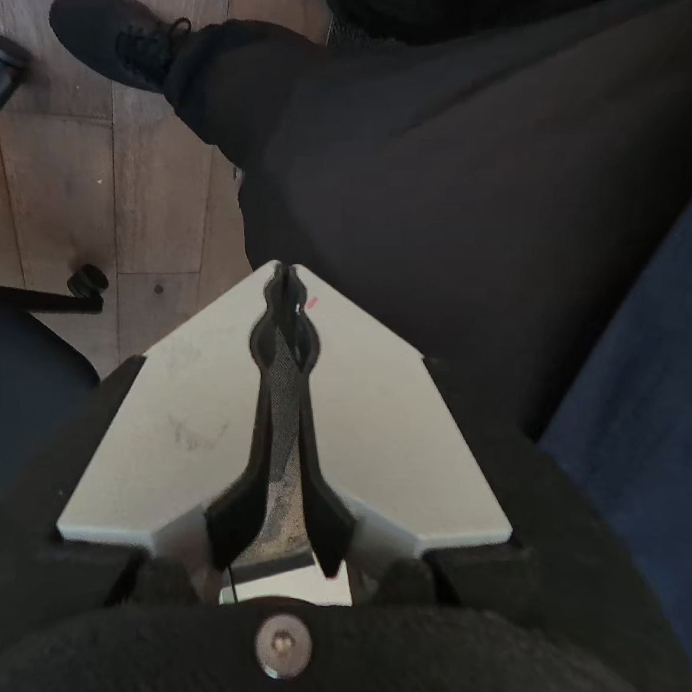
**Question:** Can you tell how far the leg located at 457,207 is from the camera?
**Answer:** I'd estimate 17.9 cm.

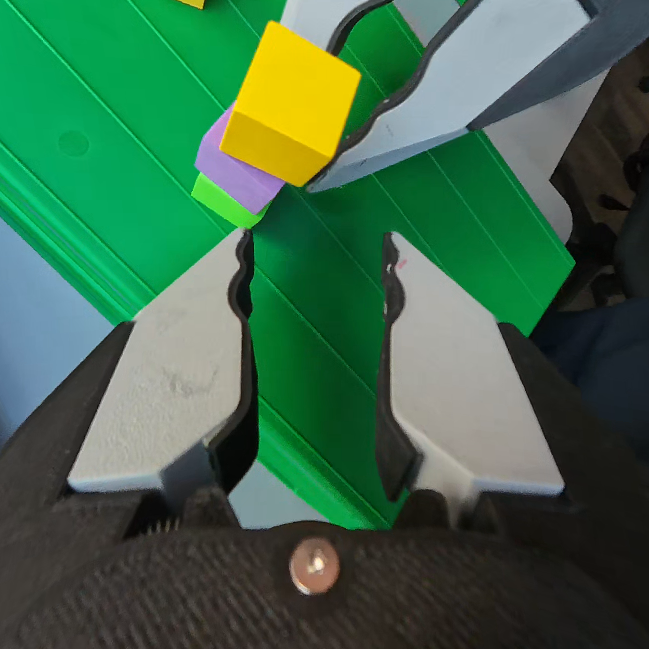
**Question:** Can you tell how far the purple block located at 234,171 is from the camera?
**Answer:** I'd estimate 11.5 cm.

